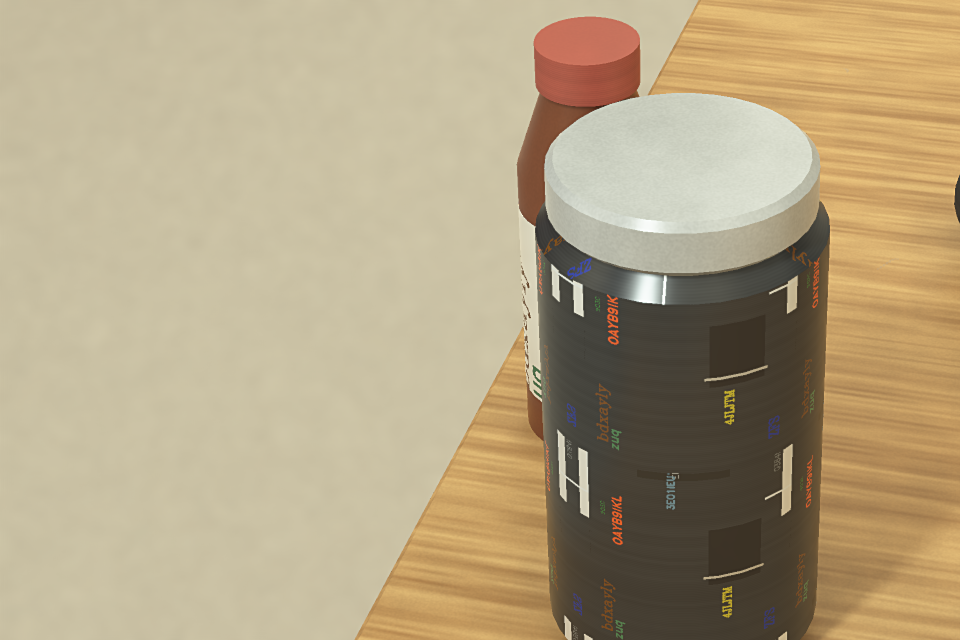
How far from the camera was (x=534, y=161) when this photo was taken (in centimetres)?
69.4

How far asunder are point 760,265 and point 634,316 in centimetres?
3.2

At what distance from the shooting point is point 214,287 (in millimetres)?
2278

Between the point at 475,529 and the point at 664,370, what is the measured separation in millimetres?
141

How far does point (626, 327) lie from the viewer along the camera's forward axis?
1.916ft

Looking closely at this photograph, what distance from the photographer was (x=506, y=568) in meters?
0.695

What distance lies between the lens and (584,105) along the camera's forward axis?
679mm

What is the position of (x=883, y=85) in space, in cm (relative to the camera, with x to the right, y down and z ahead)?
(15.4, -8.9, 92.5)

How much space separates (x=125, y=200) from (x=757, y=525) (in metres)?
1.859

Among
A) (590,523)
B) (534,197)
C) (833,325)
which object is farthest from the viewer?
(833,325)

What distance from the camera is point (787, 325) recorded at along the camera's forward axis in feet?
1.934

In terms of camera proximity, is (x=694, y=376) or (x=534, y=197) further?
(x=534, y=197)

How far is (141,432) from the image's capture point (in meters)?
2.089

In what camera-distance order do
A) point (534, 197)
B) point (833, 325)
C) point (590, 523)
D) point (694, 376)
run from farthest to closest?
point (833, 325) > point (534, 197) > point (590, 523) > point (694, 376)

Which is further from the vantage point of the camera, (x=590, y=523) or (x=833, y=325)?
(x=833, y=325)

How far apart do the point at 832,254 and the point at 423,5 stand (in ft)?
6.447

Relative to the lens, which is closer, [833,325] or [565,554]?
[565,554]

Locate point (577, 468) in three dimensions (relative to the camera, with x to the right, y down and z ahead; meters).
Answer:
(0.025, 0.038, 0.620)

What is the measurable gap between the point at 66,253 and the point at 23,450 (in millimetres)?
319

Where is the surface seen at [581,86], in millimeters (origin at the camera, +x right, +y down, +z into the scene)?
(28, -65, 676)

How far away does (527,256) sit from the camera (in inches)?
28.07

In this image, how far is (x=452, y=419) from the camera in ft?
6.835

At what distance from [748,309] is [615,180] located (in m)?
0.045
